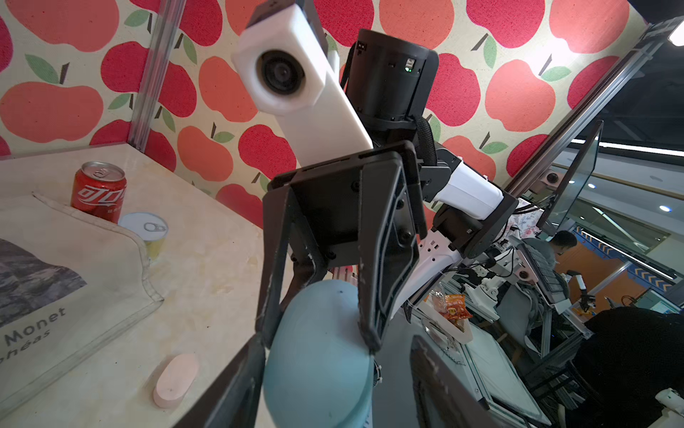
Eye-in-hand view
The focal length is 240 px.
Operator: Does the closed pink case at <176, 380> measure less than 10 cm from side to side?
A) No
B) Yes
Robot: B) Yes
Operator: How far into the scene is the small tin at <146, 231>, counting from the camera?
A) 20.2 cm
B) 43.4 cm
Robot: B) 43.4 cm
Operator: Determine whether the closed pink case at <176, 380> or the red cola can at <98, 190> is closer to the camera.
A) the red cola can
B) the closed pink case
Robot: B) the closed pink case
